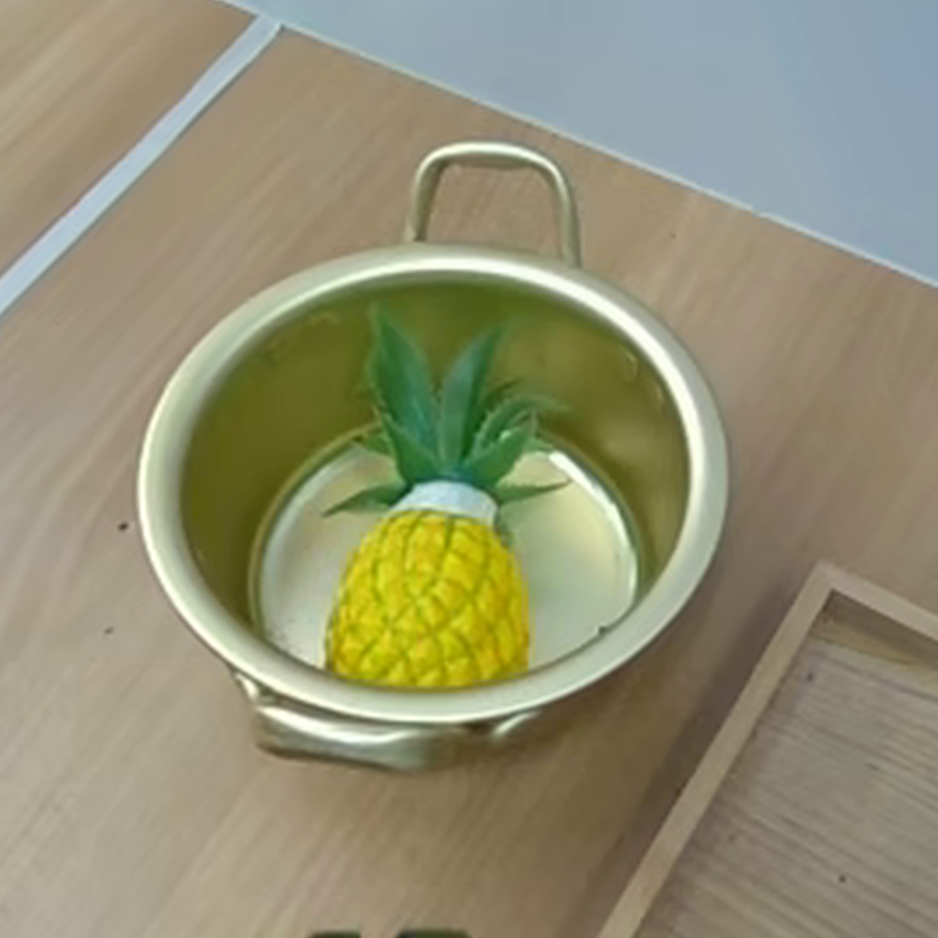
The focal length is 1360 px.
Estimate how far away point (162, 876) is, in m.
0.40
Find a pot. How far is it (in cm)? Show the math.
Position in the image: (260, 418)
Endpoints: (198, 636), (657, 322)
Size in pixels = √((657 − 198)² + (636 − 322)²) = 556 px
Actual size ≈ 16.4 cm
Depth = focal length × actual size / size in pixels = 1360 × 16.4 / 556 = 40.1 cm
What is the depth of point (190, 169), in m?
0.55
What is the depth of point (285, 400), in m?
0.43
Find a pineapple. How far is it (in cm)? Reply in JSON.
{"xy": [432, 607], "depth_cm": 37.7}
